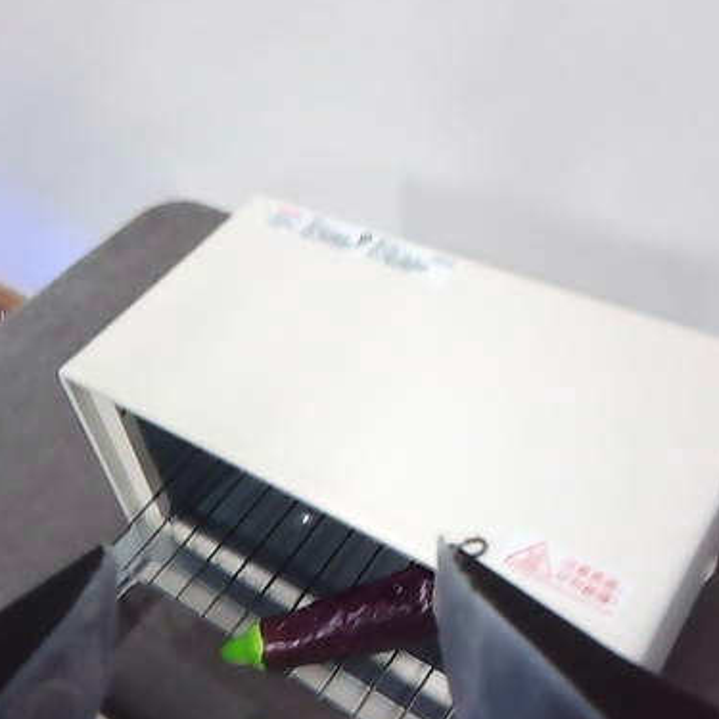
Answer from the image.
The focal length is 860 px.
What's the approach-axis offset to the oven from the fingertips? 33.7 centimeters
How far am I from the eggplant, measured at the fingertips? 36.4 centimeters
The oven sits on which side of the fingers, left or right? right
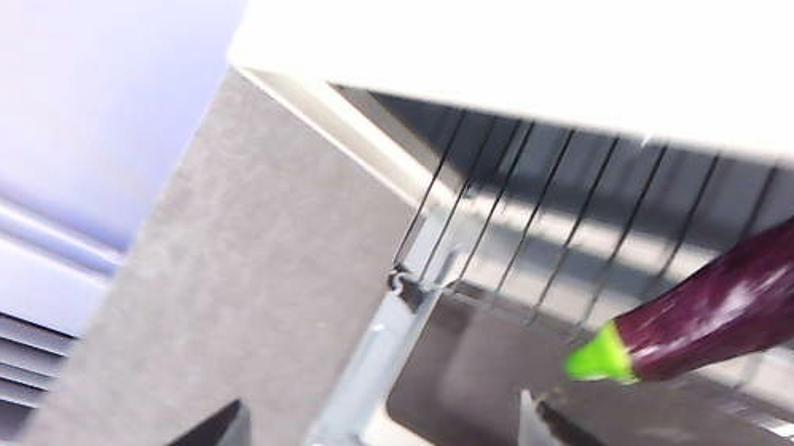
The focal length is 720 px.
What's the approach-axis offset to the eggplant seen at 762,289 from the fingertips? 10.5 centimeters
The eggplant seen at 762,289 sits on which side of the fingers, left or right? right
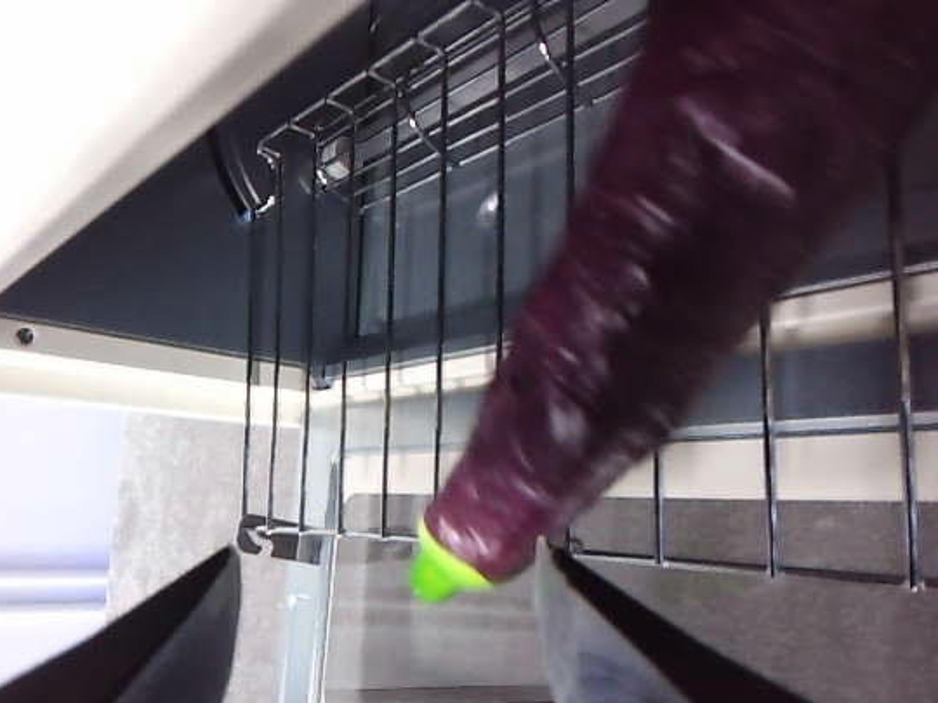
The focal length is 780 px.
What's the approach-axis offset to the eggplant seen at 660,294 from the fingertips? 1.5 centimeters
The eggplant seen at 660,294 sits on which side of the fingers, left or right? right
